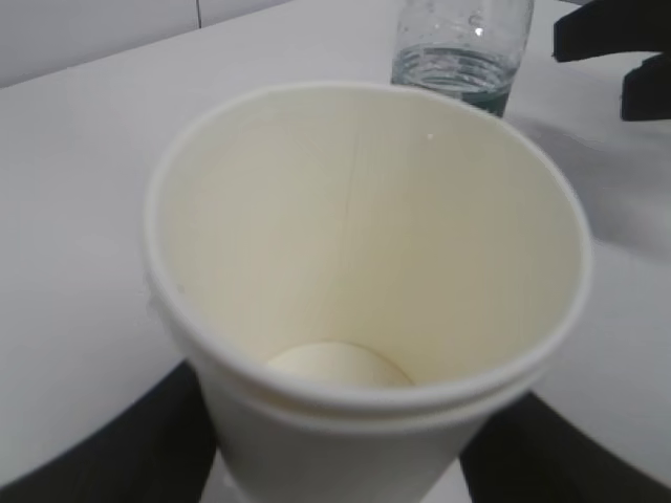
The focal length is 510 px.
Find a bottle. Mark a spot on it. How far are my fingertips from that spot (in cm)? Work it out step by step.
Where the fingertips would meet: pixel (345, 370), depth: about 12.0 cm
Bottle: pixel (461, 53), depth: about 23.9 cm
Forward = object depth - fingertip depth = 23.9 - 12.0 = 11.9 cm
Right of the fingertips: about 5.6 cm
Down from the fingertips: about -11.5 cm
Straight-line distance = sqrt(forward^2 + right^2 + down^2) = sqrt(11.9^2 + 5.6^2 + (-11.5)^2) = 17.5 cm
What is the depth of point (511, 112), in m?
0.41
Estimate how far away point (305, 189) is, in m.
0.13
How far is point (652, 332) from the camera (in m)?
0.23
